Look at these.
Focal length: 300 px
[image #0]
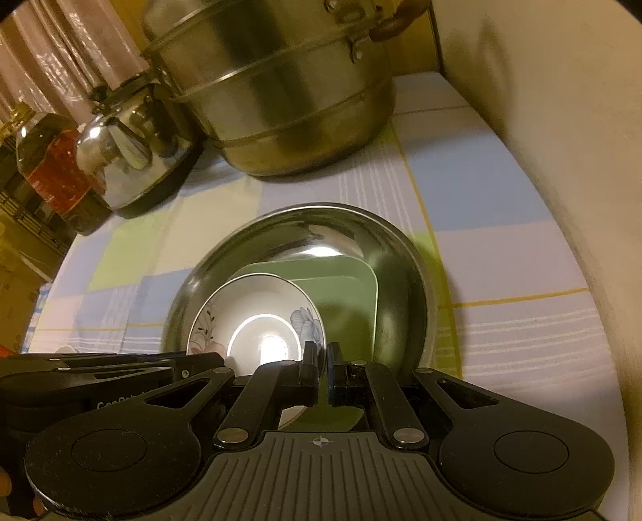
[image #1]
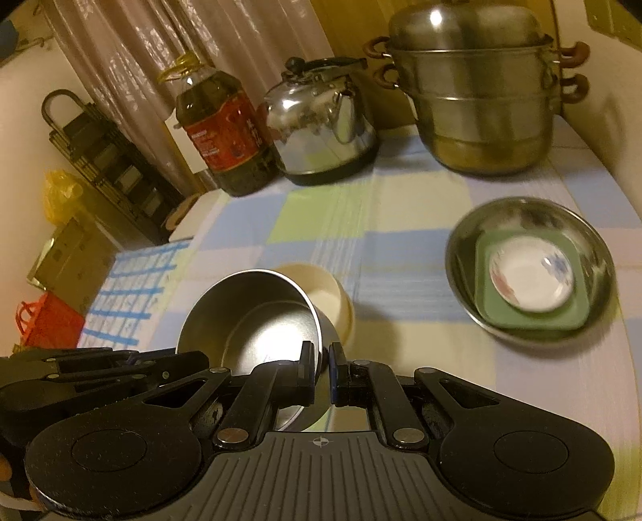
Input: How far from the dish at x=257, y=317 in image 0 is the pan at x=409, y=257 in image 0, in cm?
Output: Roughly 10.5 cm.
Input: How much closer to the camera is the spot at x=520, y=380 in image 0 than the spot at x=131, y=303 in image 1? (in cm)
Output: 96.0 cm.
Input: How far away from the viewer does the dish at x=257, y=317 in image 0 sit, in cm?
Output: Roughly 18.6 cm.
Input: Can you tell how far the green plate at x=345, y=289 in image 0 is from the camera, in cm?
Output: Roughly 22.6 cm.
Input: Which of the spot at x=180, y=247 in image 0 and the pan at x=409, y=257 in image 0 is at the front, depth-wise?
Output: The pan at x=409, y=257 in image 0.
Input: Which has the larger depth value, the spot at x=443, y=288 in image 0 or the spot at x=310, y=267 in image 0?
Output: The spot at x=310, y=267 in image 0.
